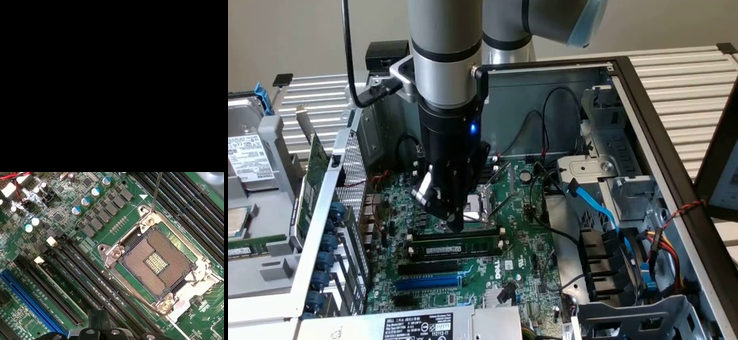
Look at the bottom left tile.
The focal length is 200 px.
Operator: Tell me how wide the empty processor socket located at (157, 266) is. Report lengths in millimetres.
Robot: 58 millimetres
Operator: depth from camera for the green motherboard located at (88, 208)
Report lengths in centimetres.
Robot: 20.5 centimetres
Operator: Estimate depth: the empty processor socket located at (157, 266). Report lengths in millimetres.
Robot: 202 millimetres
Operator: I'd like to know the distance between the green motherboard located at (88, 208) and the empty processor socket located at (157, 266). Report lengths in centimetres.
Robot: 9.0 centimetres
